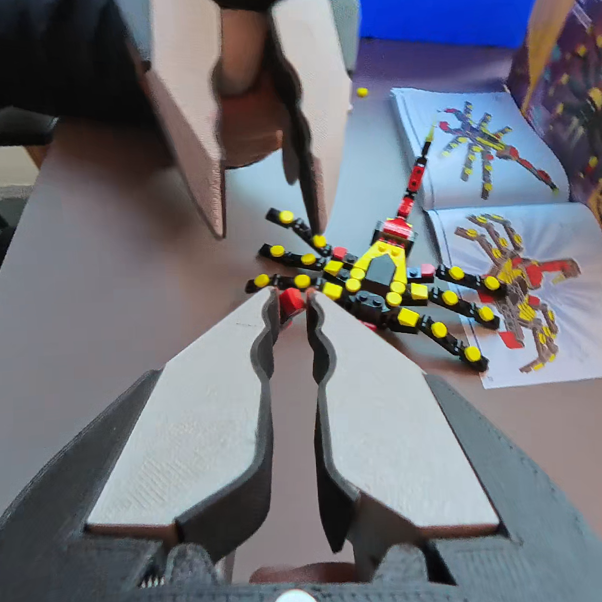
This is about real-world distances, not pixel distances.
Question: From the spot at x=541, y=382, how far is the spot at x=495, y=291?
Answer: 2.3 inches

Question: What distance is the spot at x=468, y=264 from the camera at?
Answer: Roughly 10.5 inches from the viewpoint.

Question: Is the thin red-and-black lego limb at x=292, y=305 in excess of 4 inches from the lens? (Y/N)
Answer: Y

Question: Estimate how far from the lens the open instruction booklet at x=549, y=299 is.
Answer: Looks like 10.0 inches.

